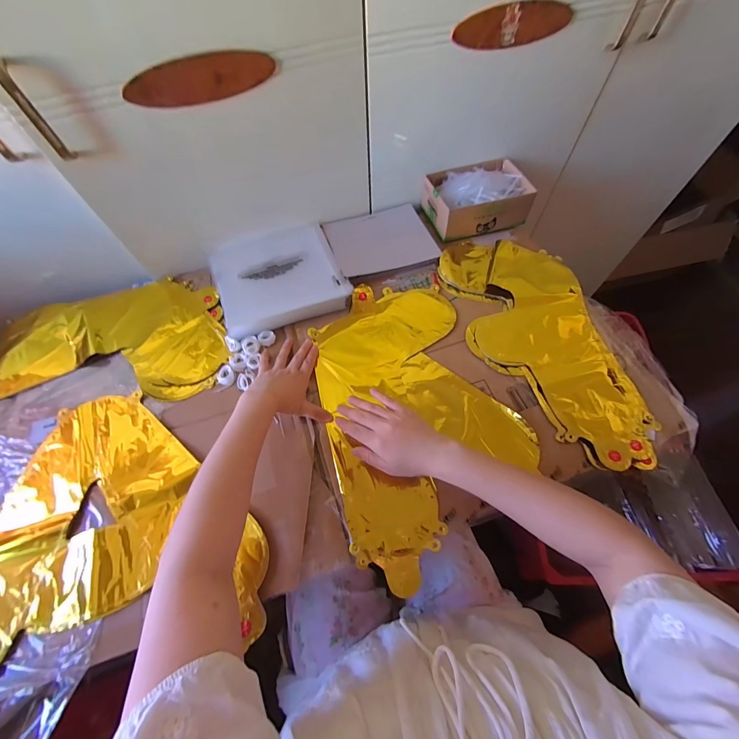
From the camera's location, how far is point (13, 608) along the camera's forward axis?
382 millimetres

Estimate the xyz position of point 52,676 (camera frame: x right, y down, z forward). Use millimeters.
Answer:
(-350, 338, 358)

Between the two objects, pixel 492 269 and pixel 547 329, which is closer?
pixel 547 329

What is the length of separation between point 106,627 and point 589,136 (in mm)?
1593

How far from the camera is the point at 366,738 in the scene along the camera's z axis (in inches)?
8.87

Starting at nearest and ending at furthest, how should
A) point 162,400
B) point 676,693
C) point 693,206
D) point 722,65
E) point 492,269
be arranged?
point 676,693
point 162,400
point 492,269
point 722,65
point 693,206

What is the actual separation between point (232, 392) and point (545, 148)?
2.793ft

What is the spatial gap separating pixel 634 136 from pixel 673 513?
1.06 m

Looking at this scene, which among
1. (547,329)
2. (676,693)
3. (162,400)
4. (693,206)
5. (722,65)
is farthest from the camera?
(693,206)

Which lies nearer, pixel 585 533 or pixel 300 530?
pixel 585 533

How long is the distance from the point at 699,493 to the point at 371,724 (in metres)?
0.81

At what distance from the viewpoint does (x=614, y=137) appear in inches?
39.76

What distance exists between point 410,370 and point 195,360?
35.3 cm

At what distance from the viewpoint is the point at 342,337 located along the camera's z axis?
0.55 metres

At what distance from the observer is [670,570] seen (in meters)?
0.31

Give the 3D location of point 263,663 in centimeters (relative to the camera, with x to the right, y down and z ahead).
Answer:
(-18.7, 52.1, 57.6)

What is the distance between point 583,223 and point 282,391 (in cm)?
131.1

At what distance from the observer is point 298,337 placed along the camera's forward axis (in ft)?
1.85

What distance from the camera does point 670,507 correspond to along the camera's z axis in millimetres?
676

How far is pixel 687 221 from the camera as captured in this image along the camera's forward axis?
1341 mm

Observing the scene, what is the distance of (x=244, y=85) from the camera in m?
0.45

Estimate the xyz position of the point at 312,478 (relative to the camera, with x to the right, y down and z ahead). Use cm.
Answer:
(-7.9, 15.0, 45.0)

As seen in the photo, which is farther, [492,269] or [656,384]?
[492,269]
